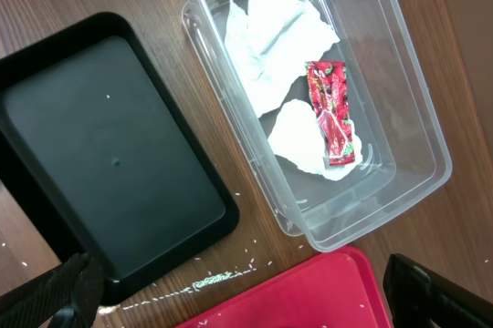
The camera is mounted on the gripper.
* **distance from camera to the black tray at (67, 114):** 32.9 centimeters.
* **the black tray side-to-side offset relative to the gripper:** Left by 19.7 centimeters.
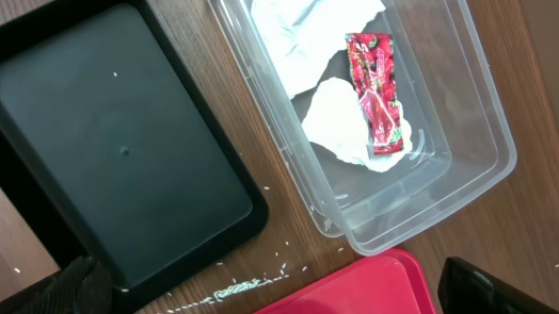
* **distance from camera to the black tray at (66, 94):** 32.9 centimeters.
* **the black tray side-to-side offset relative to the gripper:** Left by 19.9 centimeters.
